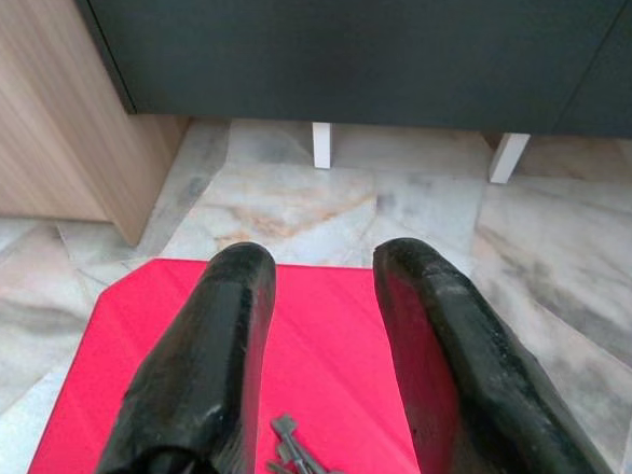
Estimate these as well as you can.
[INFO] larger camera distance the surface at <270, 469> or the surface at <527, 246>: the surface at <527, 246>
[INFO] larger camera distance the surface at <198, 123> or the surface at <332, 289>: the surface at <198, 123>
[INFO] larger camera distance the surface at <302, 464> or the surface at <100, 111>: the surface at <100, 111>
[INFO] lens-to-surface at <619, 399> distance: 73 cm
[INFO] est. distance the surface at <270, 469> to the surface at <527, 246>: 79 cm
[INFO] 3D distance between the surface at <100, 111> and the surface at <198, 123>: 40 cm
